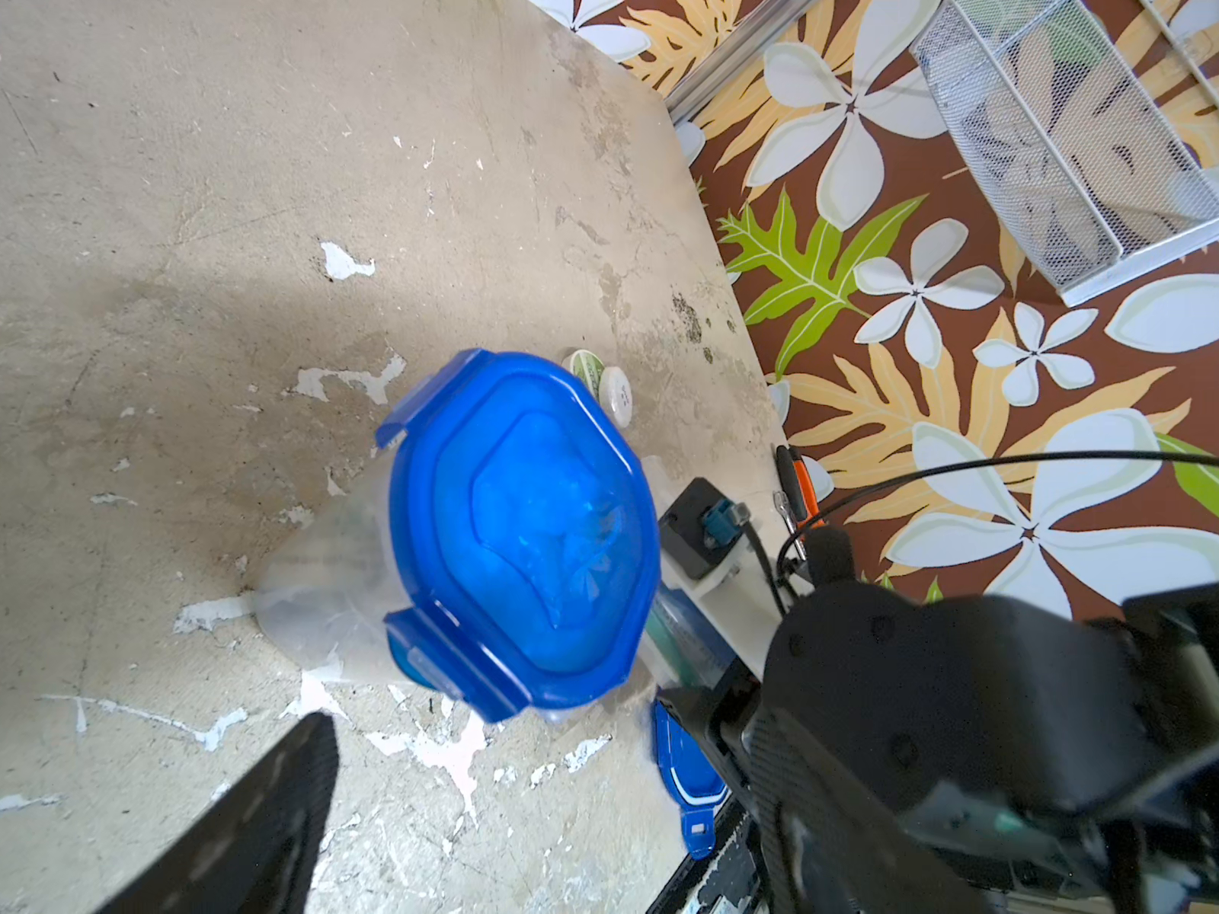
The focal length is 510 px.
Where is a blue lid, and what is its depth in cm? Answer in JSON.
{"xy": [523, 525], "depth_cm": 12.2}
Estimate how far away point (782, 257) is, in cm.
70.6
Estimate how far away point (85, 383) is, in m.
0.192
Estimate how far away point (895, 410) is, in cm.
63.1
